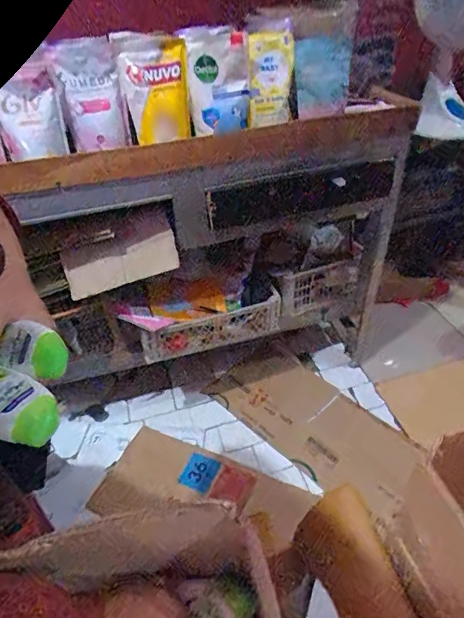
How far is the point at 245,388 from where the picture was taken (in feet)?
4.586

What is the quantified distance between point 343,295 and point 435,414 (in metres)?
0.698

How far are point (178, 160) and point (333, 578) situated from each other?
76.5 centimetres

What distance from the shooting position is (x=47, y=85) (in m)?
0.793

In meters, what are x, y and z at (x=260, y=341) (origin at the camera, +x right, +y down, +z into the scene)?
(0.097, 0.113, 1.488)

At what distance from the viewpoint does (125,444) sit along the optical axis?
126.7 centimetres

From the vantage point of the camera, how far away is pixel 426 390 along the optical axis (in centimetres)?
165.2

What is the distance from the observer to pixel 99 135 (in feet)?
2.756

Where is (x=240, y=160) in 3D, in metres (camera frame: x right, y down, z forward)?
(0.018, -0.320, 0.936)

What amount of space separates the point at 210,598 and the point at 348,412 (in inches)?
34.58

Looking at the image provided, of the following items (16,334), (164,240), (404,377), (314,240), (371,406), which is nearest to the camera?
(16,334)

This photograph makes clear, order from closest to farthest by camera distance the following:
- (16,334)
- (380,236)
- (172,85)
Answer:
(16,334) < (172,85) < (380,236)

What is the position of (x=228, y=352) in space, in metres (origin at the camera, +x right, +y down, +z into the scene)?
(-0.012, 0.146, 1.462)

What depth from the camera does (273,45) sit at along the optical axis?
83.6cm

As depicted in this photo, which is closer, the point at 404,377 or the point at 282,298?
the point at 282,298

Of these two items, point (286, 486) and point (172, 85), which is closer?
point (172, 85)

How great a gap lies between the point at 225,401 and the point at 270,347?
0.251m

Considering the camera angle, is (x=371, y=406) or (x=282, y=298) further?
(x=371, y=406)

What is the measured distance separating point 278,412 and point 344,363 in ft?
1.041

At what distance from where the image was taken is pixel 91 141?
0.845m

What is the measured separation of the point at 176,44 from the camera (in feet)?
2.665

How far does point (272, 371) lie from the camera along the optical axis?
56.71 inches

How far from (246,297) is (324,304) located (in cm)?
30.8
